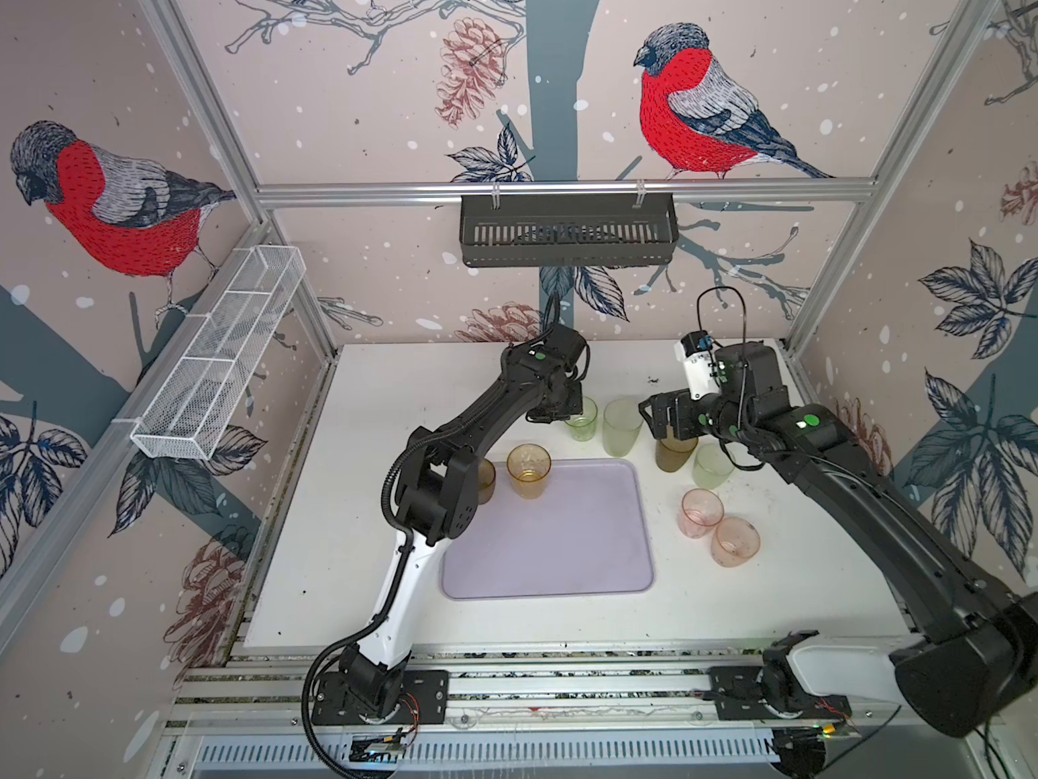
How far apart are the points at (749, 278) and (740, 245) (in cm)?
10.2
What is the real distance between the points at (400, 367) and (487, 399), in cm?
61.8
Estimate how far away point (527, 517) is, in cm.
92.5
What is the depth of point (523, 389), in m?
0.685
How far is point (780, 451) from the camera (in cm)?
52.2
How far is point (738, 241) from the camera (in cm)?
106.1
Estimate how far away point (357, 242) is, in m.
1.052
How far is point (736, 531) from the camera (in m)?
0.845
